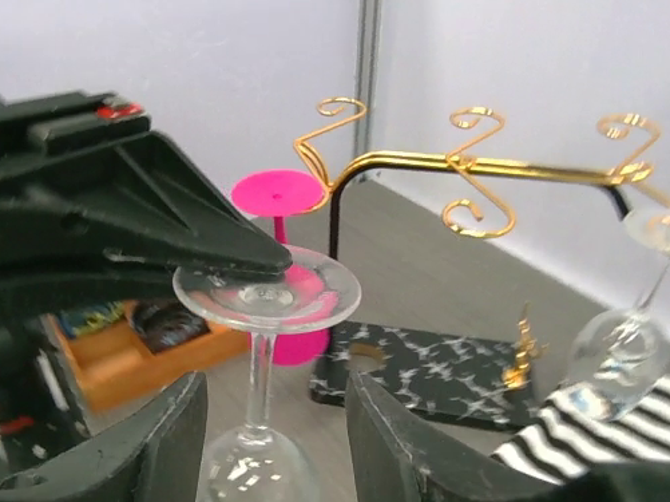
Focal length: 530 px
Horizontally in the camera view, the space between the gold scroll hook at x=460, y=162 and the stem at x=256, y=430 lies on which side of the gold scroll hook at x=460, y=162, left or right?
left
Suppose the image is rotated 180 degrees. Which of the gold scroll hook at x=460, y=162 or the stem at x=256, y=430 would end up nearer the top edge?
the stem
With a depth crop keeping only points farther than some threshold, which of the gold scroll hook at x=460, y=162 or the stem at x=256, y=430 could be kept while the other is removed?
the gold scroll hook
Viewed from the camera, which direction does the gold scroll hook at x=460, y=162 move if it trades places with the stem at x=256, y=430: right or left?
left
